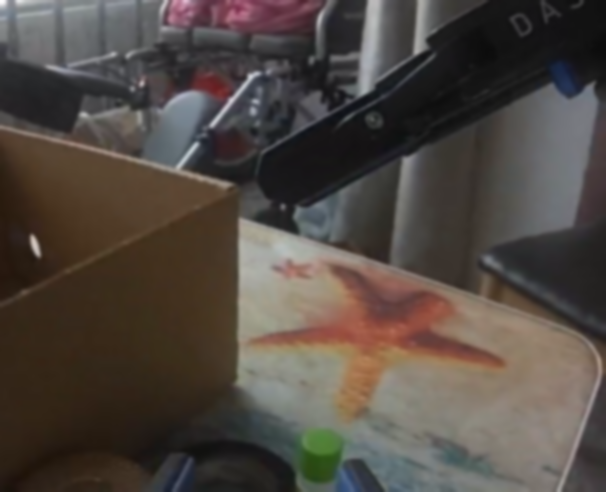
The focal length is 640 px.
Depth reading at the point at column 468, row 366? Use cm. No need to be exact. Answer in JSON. {"estimate_cm": 35}
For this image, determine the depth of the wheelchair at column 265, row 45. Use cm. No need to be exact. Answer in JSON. {"estimate_cm": 126}
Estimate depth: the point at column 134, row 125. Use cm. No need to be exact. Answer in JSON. {"estimate_cm": 162}
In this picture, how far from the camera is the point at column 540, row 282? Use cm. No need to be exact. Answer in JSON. {"estimate_cm": 58}
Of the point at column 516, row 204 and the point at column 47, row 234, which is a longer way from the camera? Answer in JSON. {"estimate": "point at column 516, row 204"}
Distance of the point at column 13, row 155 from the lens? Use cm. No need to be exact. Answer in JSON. {"estimate_cm": 37}
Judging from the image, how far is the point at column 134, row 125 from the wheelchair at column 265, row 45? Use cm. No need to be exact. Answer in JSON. {"estimate_cm": 52}
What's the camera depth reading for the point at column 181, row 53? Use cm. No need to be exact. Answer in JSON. {"estimate_cm": 146}
